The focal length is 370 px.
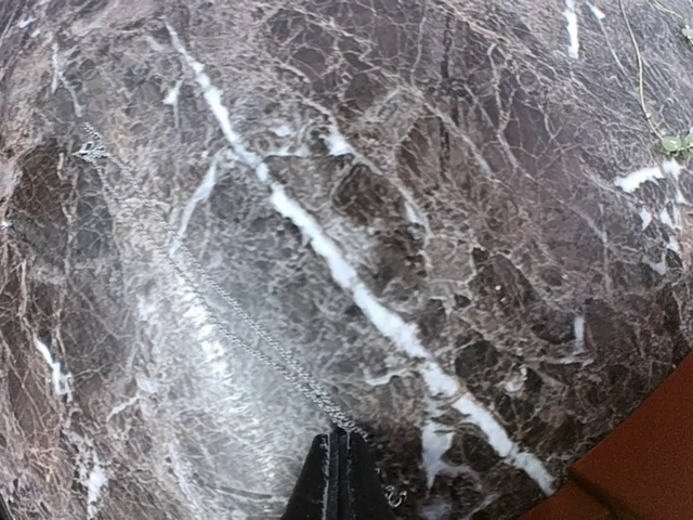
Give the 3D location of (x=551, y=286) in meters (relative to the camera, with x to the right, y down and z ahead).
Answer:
(0.064, 0.008, 0.097)

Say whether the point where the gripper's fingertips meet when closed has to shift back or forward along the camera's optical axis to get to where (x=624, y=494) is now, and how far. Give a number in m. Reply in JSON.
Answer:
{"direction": "back", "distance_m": 0.035}

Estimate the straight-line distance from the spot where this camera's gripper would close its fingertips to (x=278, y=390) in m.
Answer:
0.024

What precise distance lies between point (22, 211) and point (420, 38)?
18.6cm

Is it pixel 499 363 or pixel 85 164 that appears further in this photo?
pixel 85 164

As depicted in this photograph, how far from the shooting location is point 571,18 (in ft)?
0.371

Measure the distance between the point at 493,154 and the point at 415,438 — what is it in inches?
3.48

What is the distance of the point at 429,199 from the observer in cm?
10.6

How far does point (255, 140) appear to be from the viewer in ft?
0.384

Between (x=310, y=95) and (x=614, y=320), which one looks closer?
(x=614, y=320)

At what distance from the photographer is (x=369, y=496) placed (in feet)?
0.205

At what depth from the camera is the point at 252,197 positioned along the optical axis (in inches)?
4.46

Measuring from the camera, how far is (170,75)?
12.8cm

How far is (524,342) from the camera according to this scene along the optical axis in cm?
9.6

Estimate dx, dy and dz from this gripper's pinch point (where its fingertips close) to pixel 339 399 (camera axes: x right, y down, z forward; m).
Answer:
(0.000, -0.013, 0.006)

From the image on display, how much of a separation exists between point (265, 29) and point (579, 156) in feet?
0.413

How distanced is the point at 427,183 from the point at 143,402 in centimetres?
11.5

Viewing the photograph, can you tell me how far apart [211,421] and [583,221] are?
0.131 metres

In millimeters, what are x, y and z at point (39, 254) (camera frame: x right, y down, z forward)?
(-125, -3, 122)

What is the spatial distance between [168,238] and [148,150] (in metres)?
0.038

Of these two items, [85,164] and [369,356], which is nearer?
[369,356]

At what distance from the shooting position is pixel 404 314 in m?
0.102

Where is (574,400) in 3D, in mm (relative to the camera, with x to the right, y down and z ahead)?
(71, 42, 90)

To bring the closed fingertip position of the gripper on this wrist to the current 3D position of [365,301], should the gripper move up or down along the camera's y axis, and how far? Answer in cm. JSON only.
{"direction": "up", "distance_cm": 4.1}

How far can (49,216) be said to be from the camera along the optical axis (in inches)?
4.90
